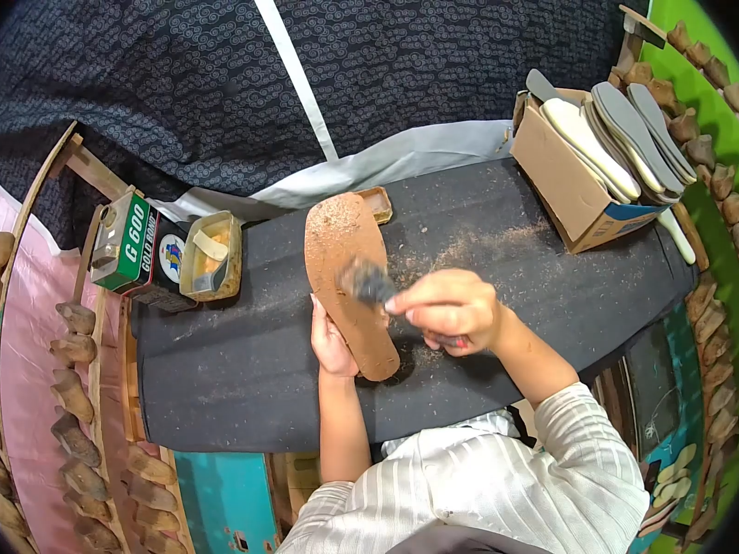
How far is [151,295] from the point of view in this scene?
0.45 m

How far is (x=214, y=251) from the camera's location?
1.818ft

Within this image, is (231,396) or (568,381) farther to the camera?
(231,396)

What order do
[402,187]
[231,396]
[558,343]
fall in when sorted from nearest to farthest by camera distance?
[558,343]
[231,396]
[402,187]

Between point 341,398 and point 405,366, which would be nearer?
point 341,398

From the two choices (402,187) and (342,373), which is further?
(402,187)

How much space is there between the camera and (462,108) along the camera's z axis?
62.7 centimetres

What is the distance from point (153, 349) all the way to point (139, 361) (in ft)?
0.18

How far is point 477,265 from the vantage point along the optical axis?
49.0 centimetres

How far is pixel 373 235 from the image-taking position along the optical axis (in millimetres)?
307

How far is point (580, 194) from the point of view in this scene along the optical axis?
0.35 meters

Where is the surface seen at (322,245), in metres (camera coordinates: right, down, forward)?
(-0.049, -0.033, 0.297)

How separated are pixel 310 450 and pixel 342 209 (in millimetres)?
388

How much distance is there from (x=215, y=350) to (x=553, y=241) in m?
0.71

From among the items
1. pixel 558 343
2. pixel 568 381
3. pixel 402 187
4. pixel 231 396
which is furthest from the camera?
pixel 402 187

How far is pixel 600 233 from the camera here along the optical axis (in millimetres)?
380

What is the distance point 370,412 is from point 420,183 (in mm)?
443

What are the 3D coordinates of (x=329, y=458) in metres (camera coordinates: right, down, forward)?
(-0.054, 0.257, 0.341)

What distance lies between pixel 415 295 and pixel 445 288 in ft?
0.07

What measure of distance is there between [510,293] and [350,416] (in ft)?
1.07

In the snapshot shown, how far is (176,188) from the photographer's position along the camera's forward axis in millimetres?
618

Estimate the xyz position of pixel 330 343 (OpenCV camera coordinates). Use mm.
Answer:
(-44, 75, 311)

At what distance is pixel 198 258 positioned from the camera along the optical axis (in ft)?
1.79
